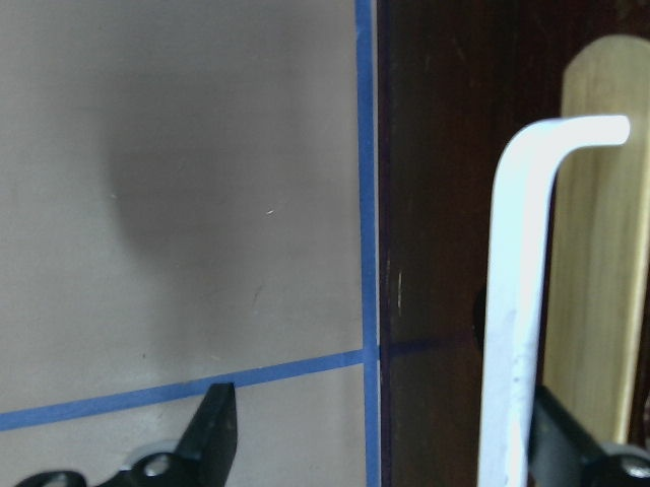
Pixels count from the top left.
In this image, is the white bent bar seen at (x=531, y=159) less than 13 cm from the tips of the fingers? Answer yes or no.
Yes
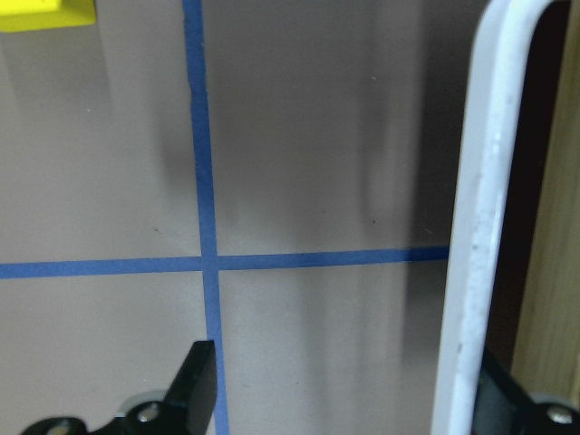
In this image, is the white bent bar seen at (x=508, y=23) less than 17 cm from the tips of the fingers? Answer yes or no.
Yes
